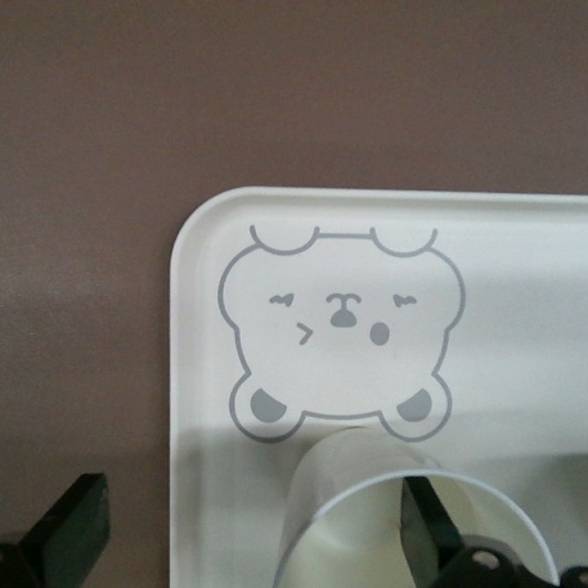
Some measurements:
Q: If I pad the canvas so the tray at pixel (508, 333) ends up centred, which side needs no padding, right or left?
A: left
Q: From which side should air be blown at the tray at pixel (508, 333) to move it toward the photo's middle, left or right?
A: right
